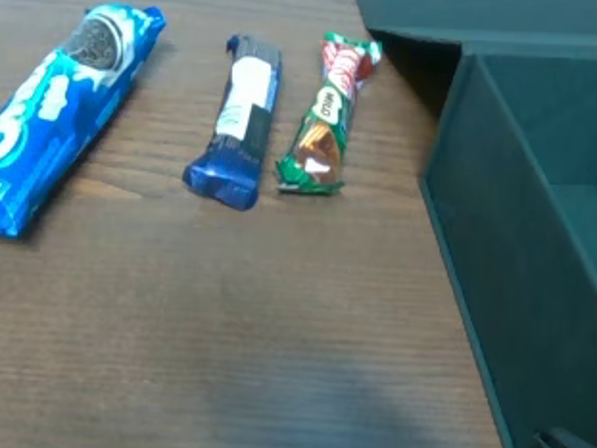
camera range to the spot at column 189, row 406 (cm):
23.7
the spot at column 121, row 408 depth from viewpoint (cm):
23.2
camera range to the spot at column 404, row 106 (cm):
39.6
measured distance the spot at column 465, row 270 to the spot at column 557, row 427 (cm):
8.9
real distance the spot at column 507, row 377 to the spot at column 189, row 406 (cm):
12.4
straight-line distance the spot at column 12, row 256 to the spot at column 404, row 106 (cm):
24.7
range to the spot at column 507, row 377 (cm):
25.0
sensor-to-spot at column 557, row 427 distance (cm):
21.6
